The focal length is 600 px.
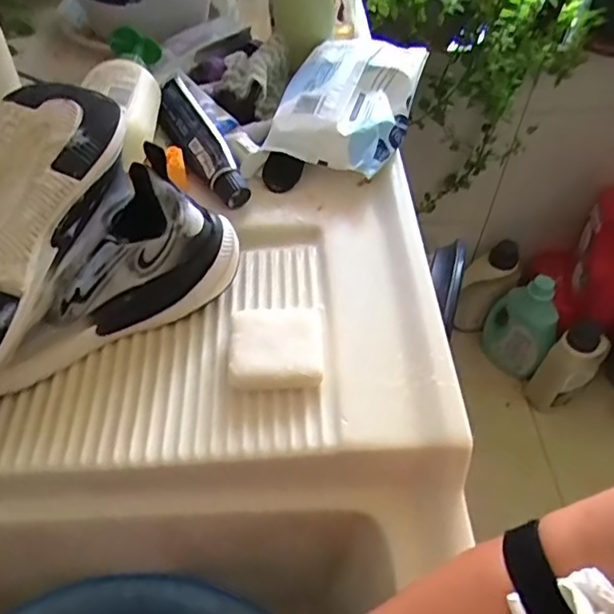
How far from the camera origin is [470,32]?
42.03 inches

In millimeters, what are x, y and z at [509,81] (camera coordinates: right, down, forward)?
(369, -412, 1086)

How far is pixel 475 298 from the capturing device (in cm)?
164.1

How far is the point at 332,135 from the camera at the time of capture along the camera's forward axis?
0.539 meters

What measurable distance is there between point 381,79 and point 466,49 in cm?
60.7

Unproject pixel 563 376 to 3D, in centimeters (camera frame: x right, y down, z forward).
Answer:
(62.9, 17.2, 146.3)

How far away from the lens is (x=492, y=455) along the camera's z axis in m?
1.518

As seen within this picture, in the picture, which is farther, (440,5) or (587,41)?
(587,41)

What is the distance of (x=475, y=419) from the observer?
1.525m

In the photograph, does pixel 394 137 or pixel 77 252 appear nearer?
pixel 77 252

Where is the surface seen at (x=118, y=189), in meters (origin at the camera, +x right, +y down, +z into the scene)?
(-0.141, -0.088, 0.446)

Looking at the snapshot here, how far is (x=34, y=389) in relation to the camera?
423 mm

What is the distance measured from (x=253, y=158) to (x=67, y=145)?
0.197 m

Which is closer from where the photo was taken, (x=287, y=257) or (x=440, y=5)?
(x=287, y=257)

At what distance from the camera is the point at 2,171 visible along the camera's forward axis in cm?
39.3

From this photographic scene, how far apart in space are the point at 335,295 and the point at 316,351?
6.6cm

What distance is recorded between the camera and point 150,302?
1.425 feet

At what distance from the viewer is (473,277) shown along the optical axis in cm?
159.7

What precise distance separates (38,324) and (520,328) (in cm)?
146.0

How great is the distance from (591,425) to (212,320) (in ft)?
4.459

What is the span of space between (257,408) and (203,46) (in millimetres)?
429

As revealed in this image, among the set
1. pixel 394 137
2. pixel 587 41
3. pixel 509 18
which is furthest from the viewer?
pixel 587 41

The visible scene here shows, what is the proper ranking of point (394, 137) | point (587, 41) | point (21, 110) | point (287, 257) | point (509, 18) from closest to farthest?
1. point (21, 110)
2. point (287, 257)
3. point (394, 137)
4. point (509, 18)
5. point (587, 41)
